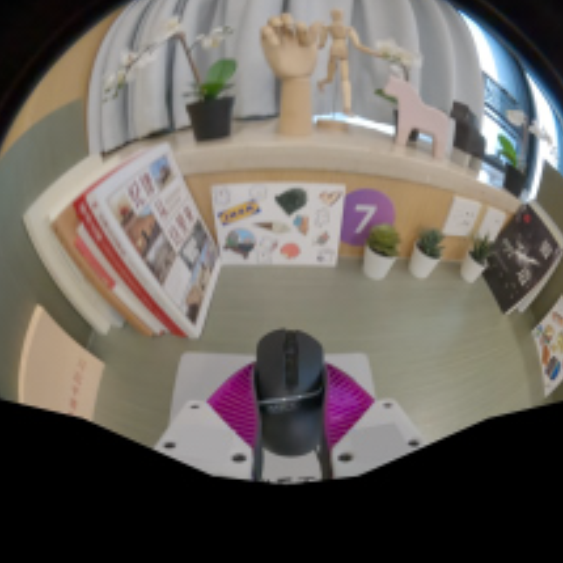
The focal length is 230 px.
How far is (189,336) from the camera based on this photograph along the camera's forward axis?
0.987 ft

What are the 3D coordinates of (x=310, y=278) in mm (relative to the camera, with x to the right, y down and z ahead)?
(49, -4, 386)

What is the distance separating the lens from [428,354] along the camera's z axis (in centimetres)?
27.9

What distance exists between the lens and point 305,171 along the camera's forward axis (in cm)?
30.7

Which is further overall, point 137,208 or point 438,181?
point 438,181

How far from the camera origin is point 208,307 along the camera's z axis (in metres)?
0.345

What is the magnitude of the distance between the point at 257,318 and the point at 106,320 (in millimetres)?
270

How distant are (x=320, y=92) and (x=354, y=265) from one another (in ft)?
1.556

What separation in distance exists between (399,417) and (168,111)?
71.4 centimetres

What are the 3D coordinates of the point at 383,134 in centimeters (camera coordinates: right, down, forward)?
(23.3, -33.5, 40.6)

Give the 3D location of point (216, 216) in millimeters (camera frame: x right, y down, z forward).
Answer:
(-107, -107, 354)

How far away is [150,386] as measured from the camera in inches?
9.98

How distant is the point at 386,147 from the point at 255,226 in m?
0.258

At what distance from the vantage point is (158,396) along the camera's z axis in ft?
0.803

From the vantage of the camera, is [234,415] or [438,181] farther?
[438,181]

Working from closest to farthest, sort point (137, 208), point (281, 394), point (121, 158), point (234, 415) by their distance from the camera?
1. point (234, 415)
2. point (281, 394)
3. point (137, 208)
4. point (121, 158)

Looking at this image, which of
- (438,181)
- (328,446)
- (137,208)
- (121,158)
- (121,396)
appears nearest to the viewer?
(328,446)

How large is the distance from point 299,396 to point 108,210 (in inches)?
8.84

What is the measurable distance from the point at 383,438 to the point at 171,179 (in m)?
0.351

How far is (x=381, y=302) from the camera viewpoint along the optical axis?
35.0cm

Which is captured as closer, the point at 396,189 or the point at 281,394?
the point at 281,394

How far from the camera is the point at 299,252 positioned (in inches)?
15.48

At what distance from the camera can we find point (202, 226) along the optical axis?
35.7cm
